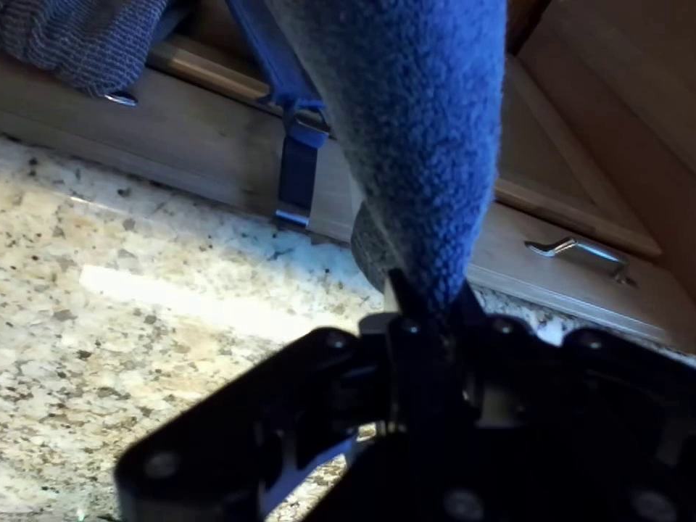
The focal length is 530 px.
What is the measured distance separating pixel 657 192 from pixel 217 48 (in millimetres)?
528

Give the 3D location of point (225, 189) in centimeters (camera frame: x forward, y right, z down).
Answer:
(32.1, -7.4, -4.3)

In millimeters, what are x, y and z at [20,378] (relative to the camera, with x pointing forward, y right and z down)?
(341, -214, 77)

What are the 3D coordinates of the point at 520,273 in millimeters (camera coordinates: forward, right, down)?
(419, 134, 10)

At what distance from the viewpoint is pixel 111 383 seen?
1.151ft

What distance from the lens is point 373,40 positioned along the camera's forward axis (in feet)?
0.41

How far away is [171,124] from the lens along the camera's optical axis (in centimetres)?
35.1

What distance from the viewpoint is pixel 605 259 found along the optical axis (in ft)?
1.56

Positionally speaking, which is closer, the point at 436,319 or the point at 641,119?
the point at 436,319

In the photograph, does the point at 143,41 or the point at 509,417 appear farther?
the point at 143,41

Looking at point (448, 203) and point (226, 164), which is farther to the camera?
point (226, 164)

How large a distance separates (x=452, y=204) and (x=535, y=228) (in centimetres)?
38.5

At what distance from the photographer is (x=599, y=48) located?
2.682 ft

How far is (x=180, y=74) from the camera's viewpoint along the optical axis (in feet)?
1.36

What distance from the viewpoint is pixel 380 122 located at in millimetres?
132

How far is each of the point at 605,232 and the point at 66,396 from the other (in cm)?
52.1

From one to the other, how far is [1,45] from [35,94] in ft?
0.11

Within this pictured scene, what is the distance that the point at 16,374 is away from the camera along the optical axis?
33.8cm

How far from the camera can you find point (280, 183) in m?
0.34

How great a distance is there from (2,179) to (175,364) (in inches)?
5.99

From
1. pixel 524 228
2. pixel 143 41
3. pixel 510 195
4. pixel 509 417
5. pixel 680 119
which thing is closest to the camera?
pixel 509 417

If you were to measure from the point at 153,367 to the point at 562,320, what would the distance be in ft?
0.90

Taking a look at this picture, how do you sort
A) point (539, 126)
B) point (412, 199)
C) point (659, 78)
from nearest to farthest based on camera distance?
point (412, 199), point (659, 78), point (539, 126)
